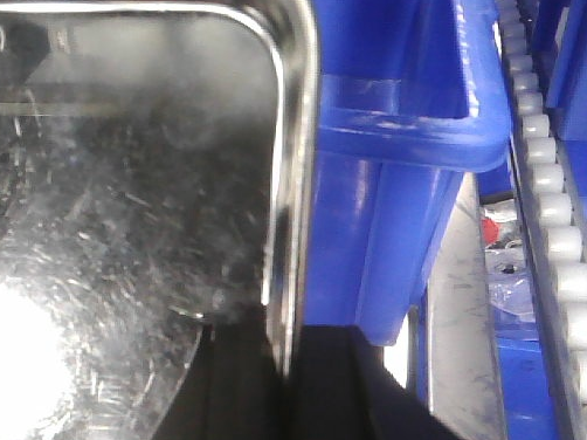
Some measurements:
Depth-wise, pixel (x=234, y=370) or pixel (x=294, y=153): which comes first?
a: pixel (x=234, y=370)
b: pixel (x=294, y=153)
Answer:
a
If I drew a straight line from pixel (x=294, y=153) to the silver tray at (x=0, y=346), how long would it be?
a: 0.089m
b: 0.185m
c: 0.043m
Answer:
a
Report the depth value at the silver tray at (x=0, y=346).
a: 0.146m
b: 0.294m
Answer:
a
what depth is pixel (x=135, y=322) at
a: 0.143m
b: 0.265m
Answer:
a
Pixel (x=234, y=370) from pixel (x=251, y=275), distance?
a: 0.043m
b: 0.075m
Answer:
a
